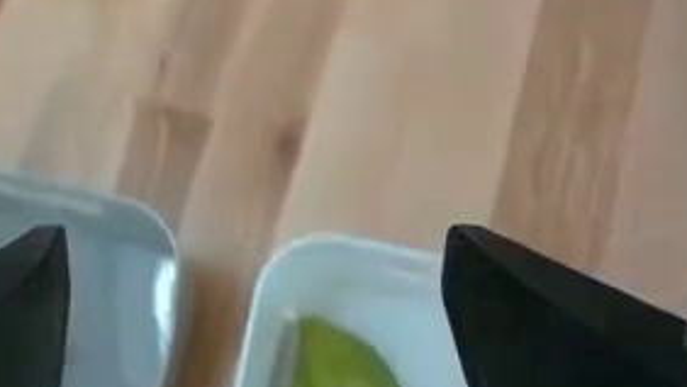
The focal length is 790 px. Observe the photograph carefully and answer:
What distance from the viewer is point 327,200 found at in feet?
1.203

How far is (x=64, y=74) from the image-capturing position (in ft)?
1.246

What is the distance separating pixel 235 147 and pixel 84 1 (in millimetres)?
115

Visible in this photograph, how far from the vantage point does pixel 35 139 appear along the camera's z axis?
0.372 m

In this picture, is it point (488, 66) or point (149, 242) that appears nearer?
point (149, 242)

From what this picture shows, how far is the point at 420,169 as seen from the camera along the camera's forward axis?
370 millimetres

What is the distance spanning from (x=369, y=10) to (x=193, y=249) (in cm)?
14.3

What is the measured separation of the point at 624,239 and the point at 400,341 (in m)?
0.103

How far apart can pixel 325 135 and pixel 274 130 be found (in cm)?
2.4

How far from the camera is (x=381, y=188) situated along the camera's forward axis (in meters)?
0.368

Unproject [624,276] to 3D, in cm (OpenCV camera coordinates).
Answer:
(11.3, 3.3, 36.0)

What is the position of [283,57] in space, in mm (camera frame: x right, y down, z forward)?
(-30, -66, 382)

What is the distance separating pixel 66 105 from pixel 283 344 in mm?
162

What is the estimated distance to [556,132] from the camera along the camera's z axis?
0.374 metres

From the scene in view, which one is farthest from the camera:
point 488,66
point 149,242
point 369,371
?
point 488,66

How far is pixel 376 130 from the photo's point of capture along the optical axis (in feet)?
1.226

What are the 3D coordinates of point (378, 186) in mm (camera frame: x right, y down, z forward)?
(14, -4, 368)

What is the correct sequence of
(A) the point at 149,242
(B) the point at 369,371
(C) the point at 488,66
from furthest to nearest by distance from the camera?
(C) the point at 488,66, (A) the point at 149,242, (B) the point at 369,371

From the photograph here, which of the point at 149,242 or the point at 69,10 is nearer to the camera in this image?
the point at 149,242

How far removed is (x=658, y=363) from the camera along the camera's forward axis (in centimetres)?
7.4

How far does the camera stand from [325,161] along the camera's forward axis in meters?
0.370

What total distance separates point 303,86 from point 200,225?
8.2 centimetres
